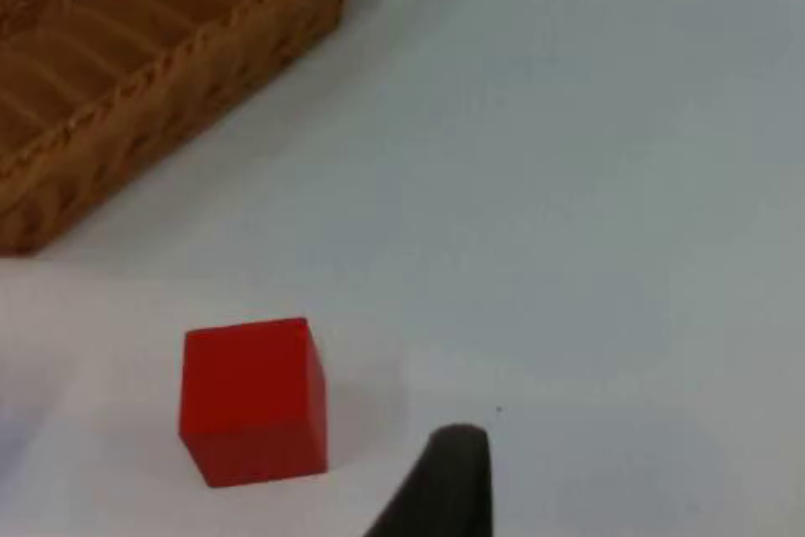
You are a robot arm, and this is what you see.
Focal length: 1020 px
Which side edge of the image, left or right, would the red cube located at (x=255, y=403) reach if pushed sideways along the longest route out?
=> right
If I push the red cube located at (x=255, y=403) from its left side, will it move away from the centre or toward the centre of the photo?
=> toward the centre
